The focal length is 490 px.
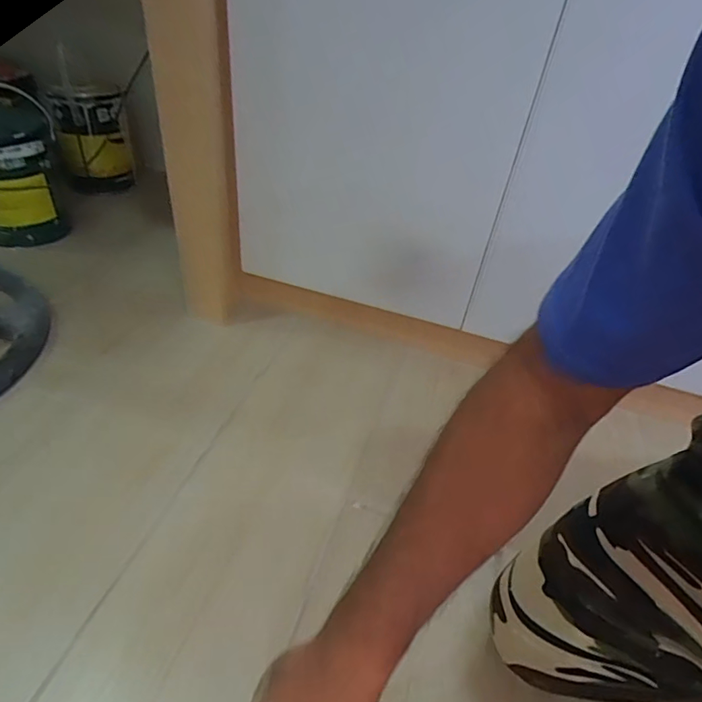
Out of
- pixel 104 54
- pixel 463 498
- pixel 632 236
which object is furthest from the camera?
pixel 104 54

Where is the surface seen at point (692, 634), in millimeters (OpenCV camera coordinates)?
(271, 224, 386)

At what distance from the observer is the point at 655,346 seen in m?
0.242

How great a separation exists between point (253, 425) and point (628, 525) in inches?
18.66

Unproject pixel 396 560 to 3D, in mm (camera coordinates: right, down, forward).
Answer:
(28, 128, 296)

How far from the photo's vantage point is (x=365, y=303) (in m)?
0.789

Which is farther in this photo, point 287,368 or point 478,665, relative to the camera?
point 287,368

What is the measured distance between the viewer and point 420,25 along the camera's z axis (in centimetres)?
37.2

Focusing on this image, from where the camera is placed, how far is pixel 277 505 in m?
0.597

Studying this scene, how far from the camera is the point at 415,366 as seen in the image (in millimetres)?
780

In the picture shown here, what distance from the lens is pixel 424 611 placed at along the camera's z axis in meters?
0.291

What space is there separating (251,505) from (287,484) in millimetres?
54

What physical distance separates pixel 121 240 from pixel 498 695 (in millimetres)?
1045

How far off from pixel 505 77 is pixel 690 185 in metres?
0.419

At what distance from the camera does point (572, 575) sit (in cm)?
42.5

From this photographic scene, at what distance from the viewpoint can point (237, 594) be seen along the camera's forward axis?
0.514 metres

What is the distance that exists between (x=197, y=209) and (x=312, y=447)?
0.380 meters

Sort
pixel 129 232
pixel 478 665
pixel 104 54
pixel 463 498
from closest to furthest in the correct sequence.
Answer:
pixel 463 498 → pixel 478 665 → pixel 104 54 → pixel 129 232

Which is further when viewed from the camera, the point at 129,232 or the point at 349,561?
the point at 129,232

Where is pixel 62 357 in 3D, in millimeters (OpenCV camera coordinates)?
(-429, 10, 724)

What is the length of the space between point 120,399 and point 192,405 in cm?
10.0

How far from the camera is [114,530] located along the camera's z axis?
0.568 m

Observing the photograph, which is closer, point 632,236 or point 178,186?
point 632,236
